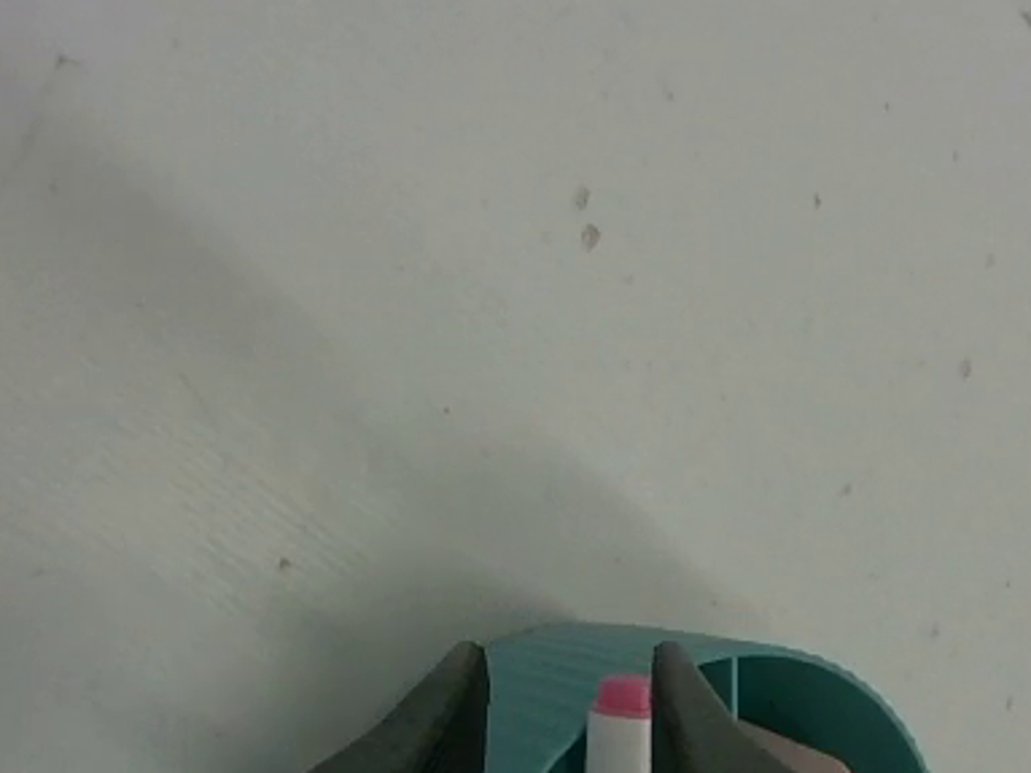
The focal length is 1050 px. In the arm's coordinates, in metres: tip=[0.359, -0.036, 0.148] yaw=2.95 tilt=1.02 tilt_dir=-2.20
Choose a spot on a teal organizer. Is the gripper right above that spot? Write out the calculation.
Teal organizer: pixel (547, 669)
Spot straight below the gripper: (261, 655)
Error right in the image ≈ 0.048 m
Error up in the image ≈ -0.002 m
Image right, in the arm's axes = (cos(yaw), sin(yaw)) = (cos(2.95), sin(2.95)) = (-0.982, 0.190)
Image up, in the arm's axes = (-sin(yaw), cos(yaw)) = (-0.190, -0.982)
Move = error right · image right + error up · image up = 0.048 · (-0.982, 0.190) + (-0.002) · (-0.190, -0.982) = (-0.047, 0.011) m
Target = tip + move = (0.359, -0.036) + (-0.047, 0.011) = (0.312, -0.025) m
Length of the move = √((-0.047)² + 0.011²) = 0.048 m
Lined up (within 0.02 m)? 0.048 ≥ 0.02, so no
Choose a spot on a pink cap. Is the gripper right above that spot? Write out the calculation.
Pink cap: pixel (625, 696)
Spot straight below the gripper: (261, 655)
Error right in the image ≈ 0.037 m
Error up in the image ≈ -0.003 m
Image right, in the arm's axes = (cos(yaw), sin(yaw)) = (cos(2.95), sin(2.95)) = (-0.982, 0.190)
Image up, in the arm's axes = (-sin(yaw), cos(yaw)) = (-0.190, -0.982)
Move = error right · image right + error up · image up = 0.037 · (-0.982, 0.190) + (-0.003) · (-0.190, -0.982) = (-0.036, 0.010) m
Target = tip + move = (0.359, -0.036) + (-0.036, 0.010) = (0.323, -0.026) m
Length of the move = √((-0.036)² + 0.010²) = 0.037 m
Lined up (within 0.02 m)? 0.037 ≥ 0.02, so no
